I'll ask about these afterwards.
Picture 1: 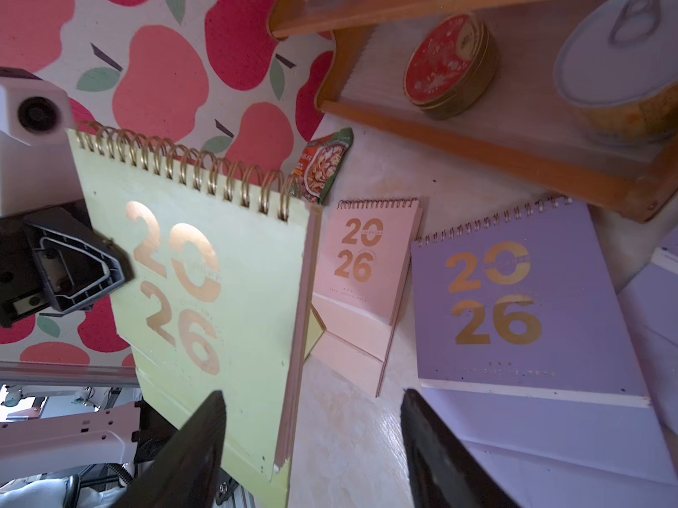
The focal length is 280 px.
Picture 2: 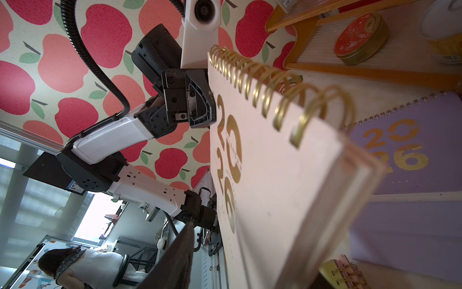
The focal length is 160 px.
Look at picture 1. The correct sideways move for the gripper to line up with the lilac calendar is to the right.
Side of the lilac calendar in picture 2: right.
